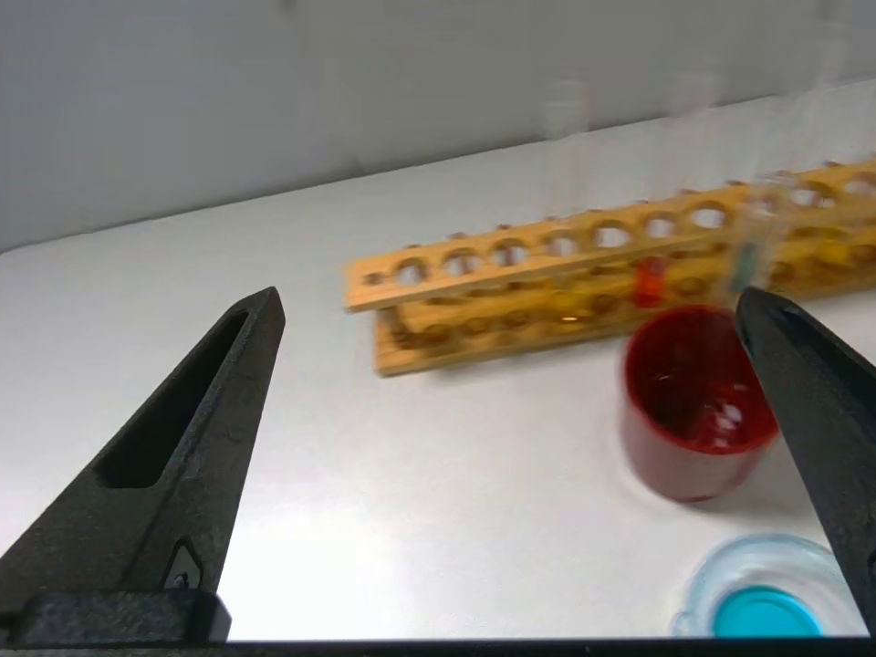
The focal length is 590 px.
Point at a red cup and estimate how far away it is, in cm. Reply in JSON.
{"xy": [697, 418], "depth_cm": 35.1}
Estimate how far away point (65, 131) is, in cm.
48.2
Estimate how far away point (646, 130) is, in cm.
52.1
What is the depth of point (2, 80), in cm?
44.0
